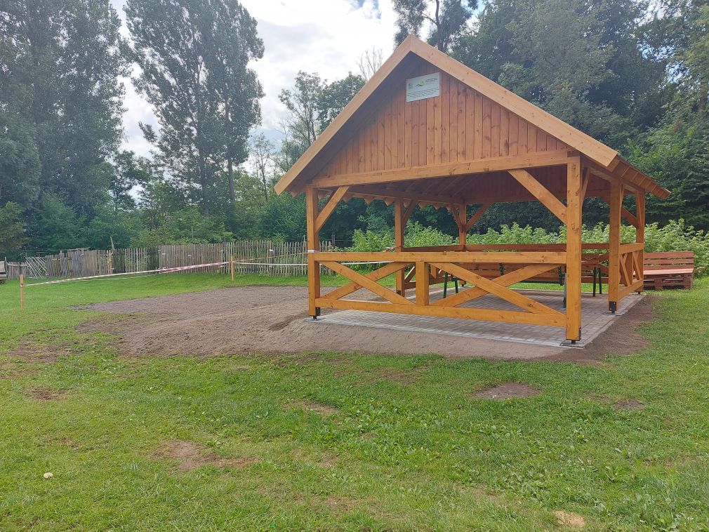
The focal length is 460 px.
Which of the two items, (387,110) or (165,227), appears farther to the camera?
(165,227)

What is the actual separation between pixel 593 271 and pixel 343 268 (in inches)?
204

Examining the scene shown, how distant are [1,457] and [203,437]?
1.42m

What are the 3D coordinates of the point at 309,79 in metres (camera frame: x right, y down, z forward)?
(-3.63, -15.17, 37.28)

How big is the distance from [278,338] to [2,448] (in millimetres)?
4152

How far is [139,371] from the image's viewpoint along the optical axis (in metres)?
5.82

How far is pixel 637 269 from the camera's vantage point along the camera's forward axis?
10883mm

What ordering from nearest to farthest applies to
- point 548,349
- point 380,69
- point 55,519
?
point 55,519, point 548,349, point 380,69

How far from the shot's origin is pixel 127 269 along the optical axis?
22500 mm

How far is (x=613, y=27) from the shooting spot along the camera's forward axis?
2739cm

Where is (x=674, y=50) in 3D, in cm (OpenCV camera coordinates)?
(1820, -1226, 2602)

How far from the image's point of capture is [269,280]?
1817cm

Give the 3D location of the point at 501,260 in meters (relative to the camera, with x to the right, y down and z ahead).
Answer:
(2.16, -0.08, 6.71)

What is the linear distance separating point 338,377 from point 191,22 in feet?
116

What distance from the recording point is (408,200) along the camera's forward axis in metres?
11.5

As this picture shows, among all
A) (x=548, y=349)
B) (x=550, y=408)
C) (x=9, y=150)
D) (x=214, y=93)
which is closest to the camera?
(x=550, y=408)

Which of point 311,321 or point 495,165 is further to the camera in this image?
point 311,321

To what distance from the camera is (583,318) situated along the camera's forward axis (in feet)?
26.7

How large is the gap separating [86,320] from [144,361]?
14.4ft

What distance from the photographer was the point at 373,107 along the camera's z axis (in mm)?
8008

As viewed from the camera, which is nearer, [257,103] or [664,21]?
[664,21]

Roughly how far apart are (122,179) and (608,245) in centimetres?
4359

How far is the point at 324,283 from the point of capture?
16625 mm
